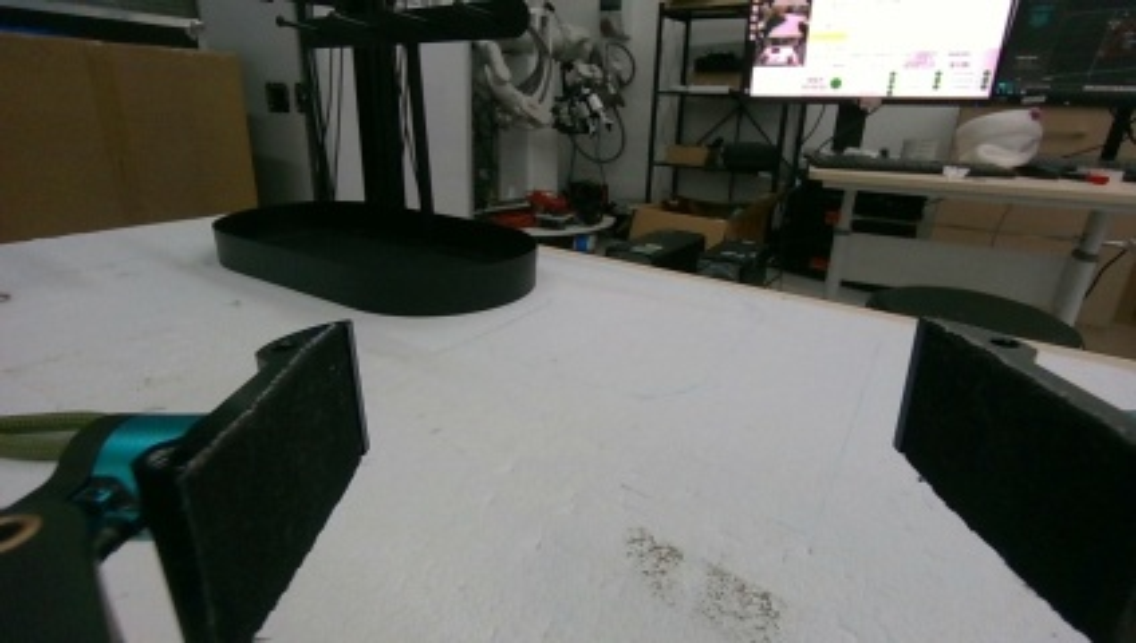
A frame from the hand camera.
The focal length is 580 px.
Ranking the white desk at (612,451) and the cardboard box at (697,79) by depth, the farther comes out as the cardboard box.
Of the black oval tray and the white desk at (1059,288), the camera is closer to the black oval tray.
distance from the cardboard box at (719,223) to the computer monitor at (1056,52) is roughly 1208 mm
